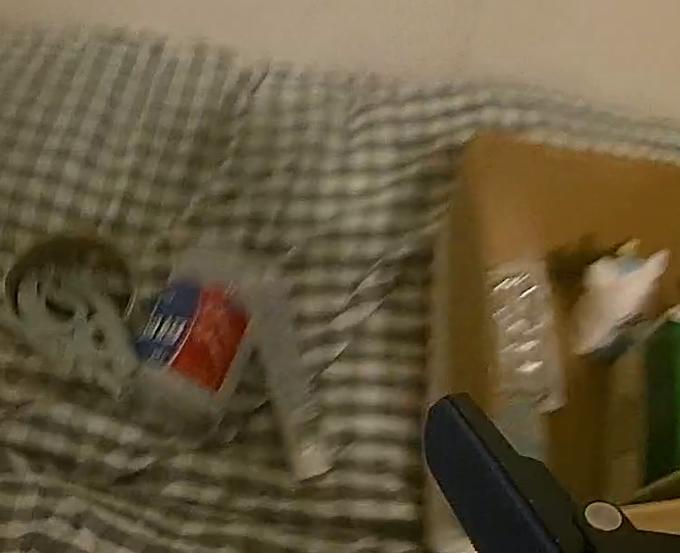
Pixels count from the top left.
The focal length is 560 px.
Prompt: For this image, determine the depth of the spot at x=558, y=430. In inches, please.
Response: 11.6 inches.

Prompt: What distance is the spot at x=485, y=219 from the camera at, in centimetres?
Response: 23.8 centimetres.

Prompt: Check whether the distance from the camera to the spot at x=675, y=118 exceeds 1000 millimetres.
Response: No.

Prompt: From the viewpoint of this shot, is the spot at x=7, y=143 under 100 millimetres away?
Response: No.

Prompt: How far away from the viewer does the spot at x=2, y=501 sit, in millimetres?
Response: 201 millimetres.

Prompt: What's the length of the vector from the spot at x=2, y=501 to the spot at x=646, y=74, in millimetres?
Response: 565 millimetres.

